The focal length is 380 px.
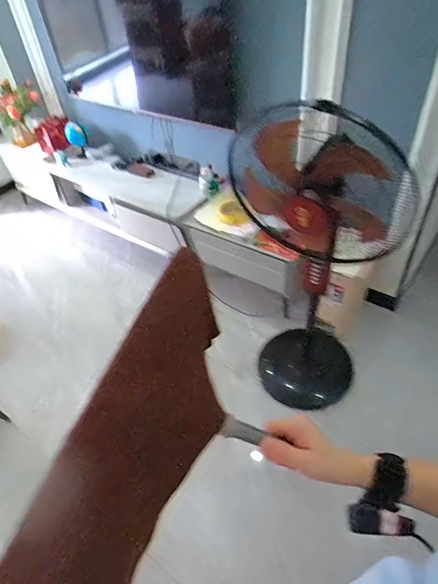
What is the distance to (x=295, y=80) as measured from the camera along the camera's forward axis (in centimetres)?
163.7

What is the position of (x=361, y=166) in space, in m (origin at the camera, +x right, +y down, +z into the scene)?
(0.308, -0.270, 0.827)

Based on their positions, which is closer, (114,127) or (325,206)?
(325,206)

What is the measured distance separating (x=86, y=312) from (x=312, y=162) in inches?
59.00

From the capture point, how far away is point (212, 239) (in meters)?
1.792

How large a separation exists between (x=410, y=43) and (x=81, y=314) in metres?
1.884

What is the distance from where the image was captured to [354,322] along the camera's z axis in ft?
5.067

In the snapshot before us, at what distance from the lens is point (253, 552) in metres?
1.129

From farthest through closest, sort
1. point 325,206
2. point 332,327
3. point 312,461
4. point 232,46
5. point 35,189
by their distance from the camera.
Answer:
point 35,189, point 232,46, point 332,327, point 325,206, point 312,461

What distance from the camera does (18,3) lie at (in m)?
2.064

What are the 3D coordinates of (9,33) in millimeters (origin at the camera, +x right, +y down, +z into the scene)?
(-1194, -1473, 2286)

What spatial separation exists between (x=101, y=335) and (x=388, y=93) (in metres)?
1.722

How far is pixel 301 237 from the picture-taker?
1.112 meters

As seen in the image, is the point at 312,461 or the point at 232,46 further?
the point at 232,46

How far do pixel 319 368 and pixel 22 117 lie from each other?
2.201m

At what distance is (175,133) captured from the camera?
2.102 meters

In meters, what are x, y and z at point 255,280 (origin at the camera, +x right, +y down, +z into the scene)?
(0.174, -0.052, 1.837)

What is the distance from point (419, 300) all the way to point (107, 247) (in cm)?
184.4

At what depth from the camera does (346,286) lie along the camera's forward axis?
1450 mm

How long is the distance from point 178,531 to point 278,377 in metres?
0.760

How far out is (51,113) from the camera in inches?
97.55

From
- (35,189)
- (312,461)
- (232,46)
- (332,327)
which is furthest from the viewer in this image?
(35,189)

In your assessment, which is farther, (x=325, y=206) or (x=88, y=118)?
(x=88, y=118)
